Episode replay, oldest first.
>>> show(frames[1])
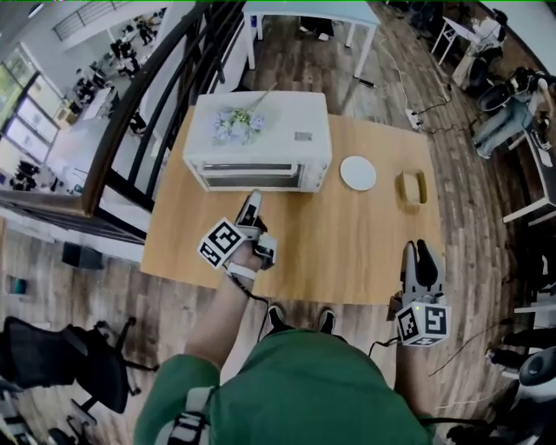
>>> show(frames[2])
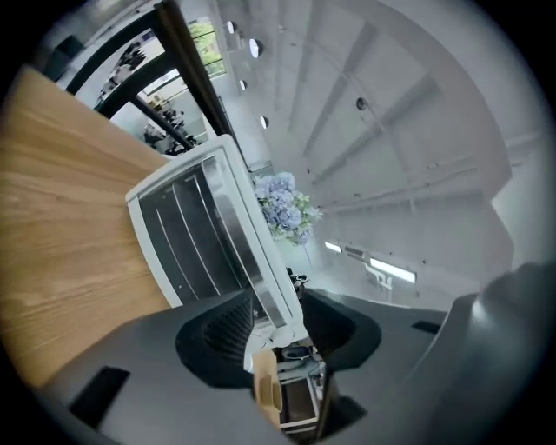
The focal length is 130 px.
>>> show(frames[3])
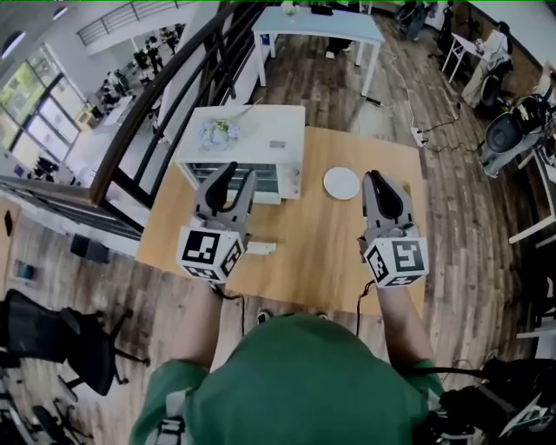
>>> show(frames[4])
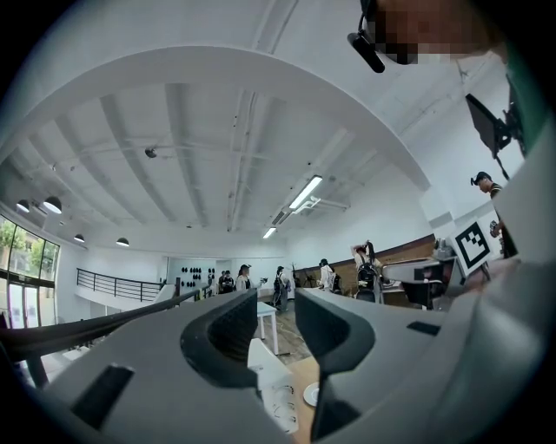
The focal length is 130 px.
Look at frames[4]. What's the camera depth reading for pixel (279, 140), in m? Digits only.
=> 2.24
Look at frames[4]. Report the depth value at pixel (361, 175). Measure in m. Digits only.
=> 2.88
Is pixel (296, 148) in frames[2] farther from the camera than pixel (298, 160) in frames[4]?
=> Yep
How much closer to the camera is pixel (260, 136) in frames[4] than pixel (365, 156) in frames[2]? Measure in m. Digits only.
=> 0.54
